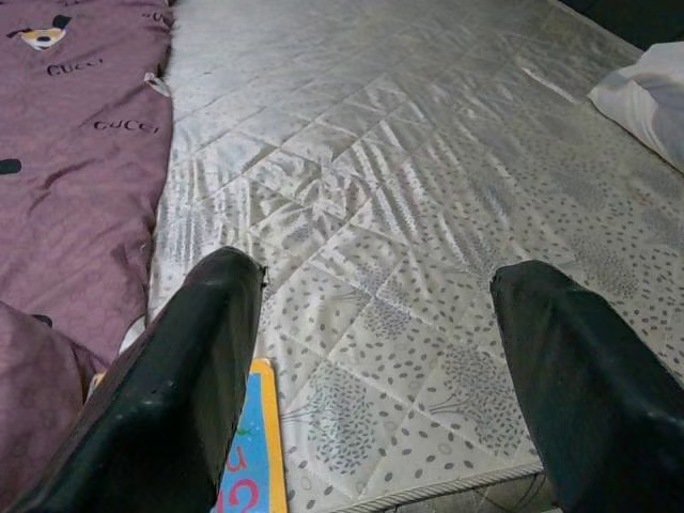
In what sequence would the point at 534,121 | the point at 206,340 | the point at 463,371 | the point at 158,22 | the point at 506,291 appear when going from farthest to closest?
1. the point at 158,22
2. the point at 534,121
3. the point at 463,371
4. the point at 506,291
5. the point at 206,340

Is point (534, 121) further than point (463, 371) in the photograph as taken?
Yes

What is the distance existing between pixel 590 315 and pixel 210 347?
61 millimetres

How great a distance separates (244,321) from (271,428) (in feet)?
1.181

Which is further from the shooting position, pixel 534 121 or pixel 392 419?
pixel 534 121

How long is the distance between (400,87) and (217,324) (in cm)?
92.0

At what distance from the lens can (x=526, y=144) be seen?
77.9cm

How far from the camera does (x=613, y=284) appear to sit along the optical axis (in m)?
0.559

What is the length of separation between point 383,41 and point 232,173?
2.024 feet

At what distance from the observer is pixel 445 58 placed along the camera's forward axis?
3.340 ft

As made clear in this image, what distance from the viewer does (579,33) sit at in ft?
3.791

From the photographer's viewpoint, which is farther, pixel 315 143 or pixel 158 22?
pixel 158 22

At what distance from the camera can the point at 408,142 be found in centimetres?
76.4

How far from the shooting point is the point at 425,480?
1.286ft

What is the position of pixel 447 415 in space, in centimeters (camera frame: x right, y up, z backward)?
(10.3, -16.0, -43.2)

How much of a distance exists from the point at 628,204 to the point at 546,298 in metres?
0.728

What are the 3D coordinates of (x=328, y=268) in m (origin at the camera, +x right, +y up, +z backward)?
(-0.018, -0.020, -0.555)

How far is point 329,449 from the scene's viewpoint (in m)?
0.406

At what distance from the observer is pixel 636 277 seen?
571mm

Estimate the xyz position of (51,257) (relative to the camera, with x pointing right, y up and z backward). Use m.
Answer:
(-0.343, -0.004, -0.516)

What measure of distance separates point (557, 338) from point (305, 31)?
3.846 ft

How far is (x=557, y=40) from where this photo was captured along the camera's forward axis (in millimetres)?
1124

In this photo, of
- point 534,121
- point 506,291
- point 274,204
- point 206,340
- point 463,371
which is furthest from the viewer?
point 534,121
